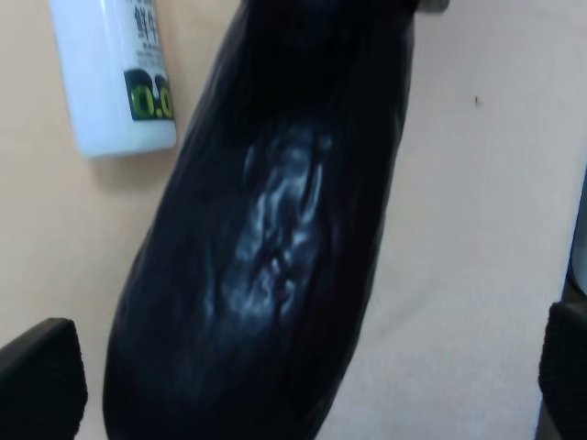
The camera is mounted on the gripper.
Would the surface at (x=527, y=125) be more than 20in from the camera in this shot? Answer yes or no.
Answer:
No.
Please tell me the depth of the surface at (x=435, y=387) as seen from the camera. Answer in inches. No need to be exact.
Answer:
Around 13in.
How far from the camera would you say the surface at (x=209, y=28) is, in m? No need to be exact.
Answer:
Around 0.33m.
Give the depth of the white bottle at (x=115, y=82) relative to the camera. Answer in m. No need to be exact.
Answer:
Around 0.29m.
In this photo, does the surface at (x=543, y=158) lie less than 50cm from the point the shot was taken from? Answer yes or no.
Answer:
Yes.
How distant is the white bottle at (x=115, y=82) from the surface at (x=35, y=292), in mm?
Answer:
Around 184mm.
